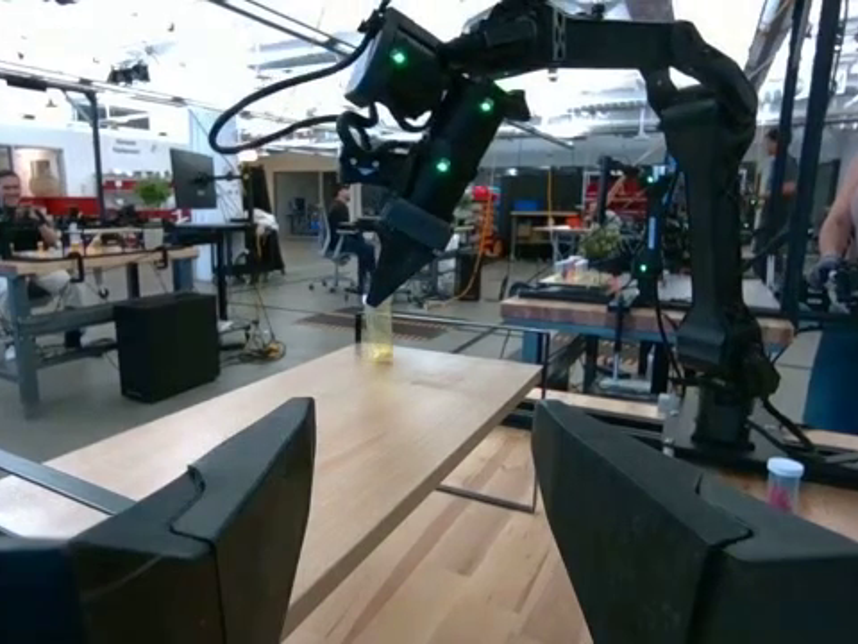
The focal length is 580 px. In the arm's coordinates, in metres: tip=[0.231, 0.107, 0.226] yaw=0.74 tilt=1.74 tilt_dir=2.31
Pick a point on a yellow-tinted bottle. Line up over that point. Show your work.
Yellow-tinted bottle: at (378, 335)
Where the gripper would land: below the image
Error right in the image ≈ -0.017 m
Error up in the image ≈ 0.434 m
Image right, in the arm's axes = (cos(yaw), sin(yaw)) = (cos(0.74), sin(0.74)) = (0.738, 0.674)
Image up, in the arm's axes = (-sin(yaw), cos(yaw)) = (-0.674, 0.738)
Move = error right × image right + error up × image up = -0.017 × (0.738, 0.674) + 0.434 × (-0.674, 0.738) = (-0.305, 0.309) m
Target = tip + move = (0.231, 0.107) + (-0.305, 0.309) = (-0.074, 0.416) m
Distance to move = √((-0.305)² + 0.309²) = 0.434 m
Lined up before the move (within 0.02 m)? 0.434 ≥ 0.02, so no
